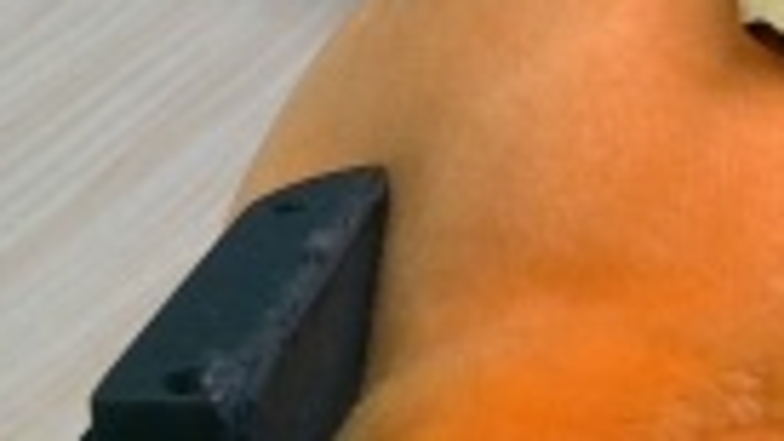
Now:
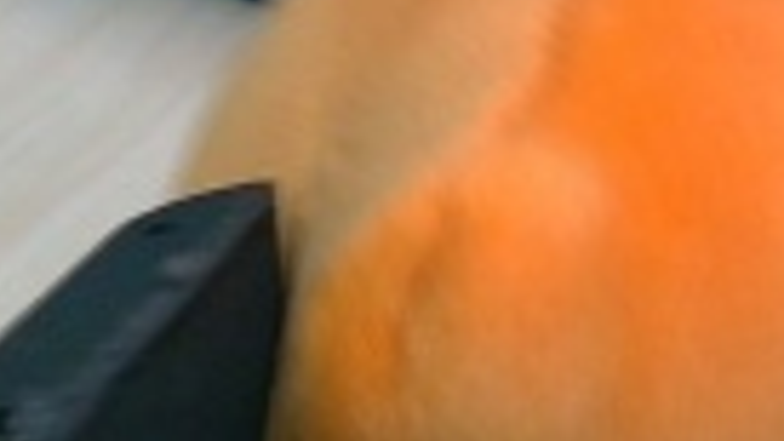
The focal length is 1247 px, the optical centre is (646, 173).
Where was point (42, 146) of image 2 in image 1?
[176, 81]
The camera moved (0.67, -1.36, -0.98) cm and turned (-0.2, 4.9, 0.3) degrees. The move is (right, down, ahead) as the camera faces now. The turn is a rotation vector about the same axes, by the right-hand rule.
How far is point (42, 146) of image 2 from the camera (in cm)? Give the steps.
Match in image 1: (176, 81)
Lens distortion: small
With the camera's turn undone = (176, 81) rotated by (0.2, -4.9, -0.3) degrees = (49, 76)
Shift in y = 76 - 146 = -70 px
Pixels from centre = 76 - 173 = -97 px
Depth = (focal length · move down - pixels from centre · move ahead) / shift = (1247 · (-1.36) - (-97) · (-0.98)) / (-70) = (-1695.92 - 95.06) / (-70) = -1790.98 / (-70) = 25.6 cm
